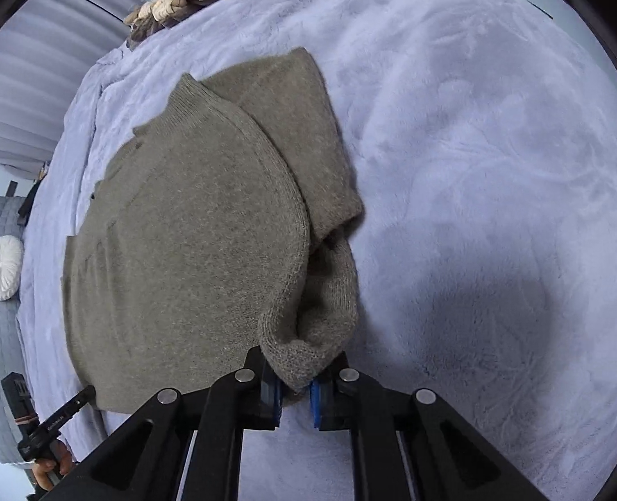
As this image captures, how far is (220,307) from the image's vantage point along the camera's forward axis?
0.139m

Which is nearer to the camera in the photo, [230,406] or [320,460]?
[230,406]

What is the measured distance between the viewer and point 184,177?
0.165 meters

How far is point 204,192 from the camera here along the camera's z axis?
0.508ft

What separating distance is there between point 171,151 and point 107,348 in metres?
0.220

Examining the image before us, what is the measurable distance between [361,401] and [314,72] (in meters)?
0.184

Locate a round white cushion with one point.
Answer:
[2,266]

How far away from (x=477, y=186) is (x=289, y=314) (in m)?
0.103

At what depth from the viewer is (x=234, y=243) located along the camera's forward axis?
0.461 ft

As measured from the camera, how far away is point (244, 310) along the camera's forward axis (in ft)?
0.434

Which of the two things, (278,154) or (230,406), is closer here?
(230,406)

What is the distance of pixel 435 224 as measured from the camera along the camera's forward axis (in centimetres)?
10.1

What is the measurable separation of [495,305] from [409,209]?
0.059 metres

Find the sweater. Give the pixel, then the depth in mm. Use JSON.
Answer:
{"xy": [198, 250], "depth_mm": 151}

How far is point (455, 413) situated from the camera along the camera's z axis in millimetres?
54

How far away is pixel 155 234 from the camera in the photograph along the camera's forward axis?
17.1cm

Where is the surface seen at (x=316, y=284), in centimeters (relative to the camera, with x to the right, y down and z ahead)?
(0.4, 1.6, 11.6)

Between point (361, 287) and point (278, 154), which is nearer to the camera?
point (361, 287)

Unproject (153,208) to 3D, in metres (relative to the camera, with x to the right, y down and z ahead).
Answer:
(-0.126, -0.036, 0.175)
